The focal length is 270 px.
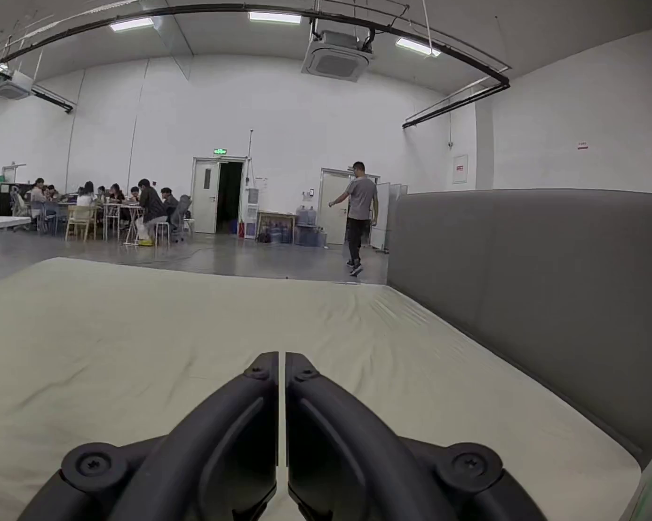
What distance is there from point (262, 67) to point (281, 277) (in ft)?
20.89

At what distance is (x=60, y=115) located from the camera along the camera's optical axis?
4.59m

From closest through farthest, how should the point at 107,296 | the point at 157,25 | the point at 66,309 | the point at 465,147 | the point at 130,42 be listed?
the point at 66,309, the point at 107,296, the point at 157,25, the point at 130,42, the point at 465,147

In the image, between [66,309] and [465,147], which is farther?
[465,147]

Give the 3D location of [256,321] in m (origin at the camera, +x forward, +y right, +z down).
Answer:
(0.811, -0.216, 0.195)

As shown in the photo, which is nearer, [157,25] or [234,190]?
[157,25]

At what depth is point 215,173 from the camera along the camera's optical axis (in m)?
6.61

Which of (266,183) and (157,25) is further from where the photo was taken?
(266,183)

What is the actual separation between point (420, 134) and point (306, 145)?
376.5cm

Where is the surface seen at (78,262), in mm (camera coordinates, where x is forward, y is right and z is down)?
(1024, -1330, 34)

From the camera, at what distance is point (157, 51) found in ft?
16.08

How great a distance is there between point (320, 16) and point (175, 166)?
5.46m

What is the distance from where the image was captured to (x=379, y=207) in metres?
7.26

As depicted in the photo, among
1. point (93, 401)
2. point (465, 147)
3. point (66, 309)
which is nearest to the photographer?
point (93, 401)

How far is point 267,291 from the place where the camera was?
1129mm

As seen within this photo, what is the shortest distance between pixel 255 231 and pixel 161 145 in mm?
3674

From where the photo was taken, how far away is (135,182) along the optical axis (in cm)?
593.8

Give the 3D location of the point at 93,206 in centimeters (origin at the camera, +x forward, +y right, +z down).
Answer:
(373.6, -442.1, -100.3)

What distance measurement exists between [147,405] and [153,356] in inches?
6.79

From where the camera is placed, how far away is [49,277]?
0.74 m

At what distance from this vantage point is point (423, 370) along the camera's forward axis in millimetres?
634

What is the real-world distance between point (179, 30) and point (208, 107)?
2.39 meters

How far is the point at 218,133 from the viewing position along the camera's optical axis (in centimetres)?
631.1
